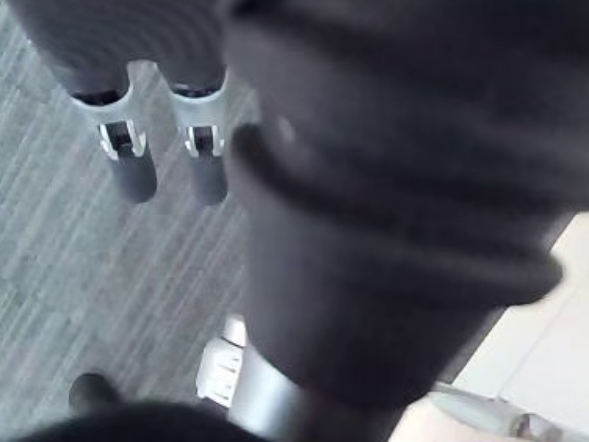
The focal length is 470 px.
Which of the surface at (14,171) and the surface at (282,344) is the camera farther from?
The surface at (14,171).

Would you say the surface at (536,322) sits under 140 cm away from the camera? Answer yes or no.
Yes.

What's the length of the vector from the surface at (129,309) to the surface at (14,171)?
20.7 cm.

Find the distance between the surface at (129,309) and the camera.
56.8 cm.

